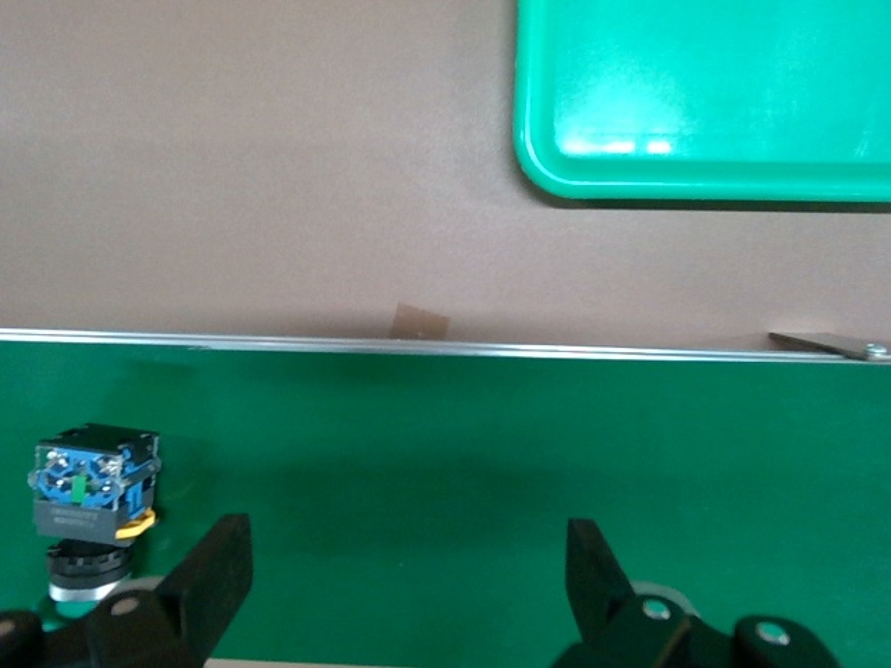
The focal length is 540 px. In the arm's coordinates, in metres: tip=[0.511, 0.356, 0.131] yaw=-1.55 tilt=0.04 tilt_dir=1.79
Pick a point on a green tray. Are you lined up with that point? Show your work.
Green tray: at (650, 98)
Where the gripper would land: (428, 457)
Gap right in the picture ~ 0.109 m
Gap up in the picture ~ 0.165 m
Picture right, in the arm's axes = (cos(yaw), sin(yaw)) = (cos(-1.55), sin(-1.55)) = (0.021, -1.000)
Picture up, in the arm's axes = (-sin(yaw), cos(yaw)) = (1.000, 0.021)
Move = gap right * picture right + gap up * picture up = 0.109 * (0.021, -1.000) + 0.165 * (1.000, 0.021) = (0.167, -0.106) m
Target = tip + move = (0.511, 0.356) + (0.167, -0.106) = (0.678, 0.250) m
Length of the move = sqrt(0.167**2 + (-0.106)**2) = 0.198 m
Lined up (within 0.02 m)? 0.198 >= 0.02, so no
